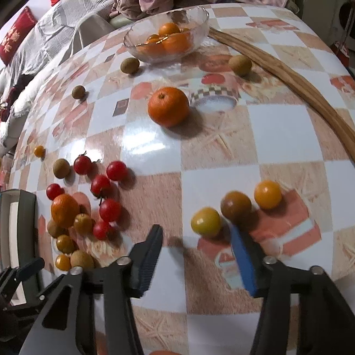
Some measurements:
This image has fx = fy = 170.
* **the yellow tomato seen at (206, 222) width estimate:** 23 mm
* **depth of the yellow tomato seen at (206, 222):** 113 mm
